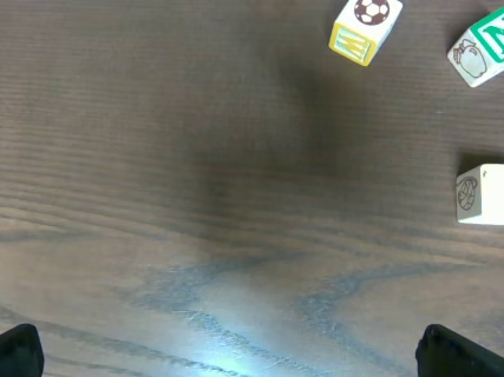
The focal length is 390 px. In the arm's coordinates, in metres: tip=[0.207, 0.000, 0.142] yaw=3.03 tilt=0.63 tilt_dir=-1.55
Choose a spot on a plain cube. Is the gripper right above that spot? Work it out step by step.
Plain cube: at (497, 187)
Where the gripper would land: (247, 305)
Gap right in the image ≈ 0.139 m
Gap up in the image ≈ 0.066 m
Image right, in the arm's axes = (cos(yaw), sin(yaw)) = (cos(3.03), sin(3.03)) = (-0.994, 0.111)
Image up, in the arm's axes = (-sin(yaw), cos(yaw)) = (-0.111, -0.994)
Move = gap right × image right + gap up × image up = 0.139 × (-0.994, 0.111) + 0.066 × (-0.111, -0.994) = (-0.145, -0.050) m
New position = tip + move = (0.207, 0.000) + (-0.145, -0.050) = (0.062, -0.050) m
Length of the move = √((-0.145)² + (-0.050)²) = 0.153 m
Lined up (within 0.02 m)? 0.153 ≥ 0.02, so no
